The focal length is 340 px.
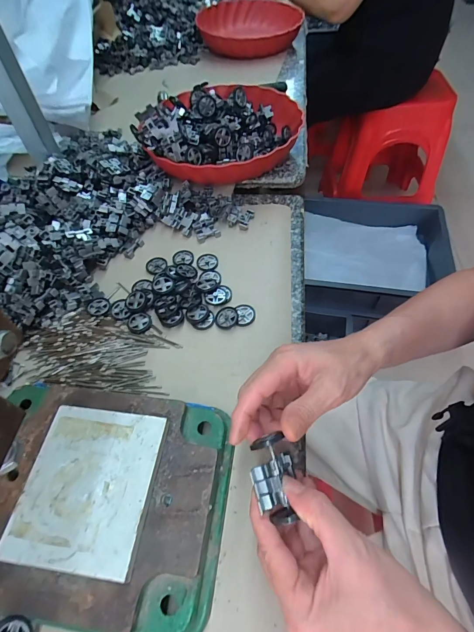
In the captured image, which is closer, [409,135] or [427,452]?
[427,452]

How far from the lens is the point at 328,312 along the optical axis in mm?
1080

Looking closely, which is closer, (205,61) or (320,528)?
(320,528)

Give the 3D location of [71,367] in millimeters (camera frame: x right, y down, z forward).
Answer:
(-176, 54, 364)

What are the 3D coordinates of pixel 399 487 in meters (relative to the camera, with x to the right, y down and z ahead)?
(0.190, 0.201, 0.402)

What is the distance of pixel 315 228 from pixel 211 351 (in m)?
0.959

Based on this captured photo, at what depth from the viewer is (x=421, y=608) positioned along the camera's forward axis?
191 millimetres

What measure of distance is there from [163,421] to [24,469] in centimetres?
11.6

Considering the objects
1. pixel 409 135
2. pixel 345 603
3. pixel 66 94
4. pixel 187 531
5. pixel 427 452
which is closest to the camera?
pixel 345 603

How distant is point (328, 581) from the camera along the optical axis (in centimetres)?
20.3

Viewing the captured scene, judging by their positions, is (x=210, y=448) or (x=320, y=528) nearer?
(x=320, y=528)

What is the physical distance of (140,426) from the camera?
0.276m

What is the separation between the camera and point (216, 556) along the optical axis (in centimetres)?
25.7

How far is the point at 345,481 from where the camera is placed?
486mm

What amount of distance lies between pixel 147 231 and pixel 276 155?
0.207 meters

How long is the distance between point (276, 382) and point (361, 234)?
1.124 m

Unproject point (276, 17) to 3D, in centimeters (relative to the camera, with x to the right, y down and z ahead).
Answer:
(9.3, -71.0, 81.8)

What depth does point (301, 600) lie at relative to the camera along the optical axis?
7.82 inches

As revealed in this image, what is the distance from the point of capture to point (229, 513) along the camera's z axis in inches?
11.08

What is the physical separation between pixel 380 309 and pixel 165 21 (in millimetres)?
919

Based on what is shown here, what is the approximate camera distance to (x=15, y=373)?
368 mm

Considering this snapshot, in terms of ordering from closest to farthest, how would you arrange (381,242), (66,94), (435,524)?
(435,524)
(66,94)
(381,242)

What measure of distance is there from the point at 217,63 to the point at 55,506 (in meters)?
0.874
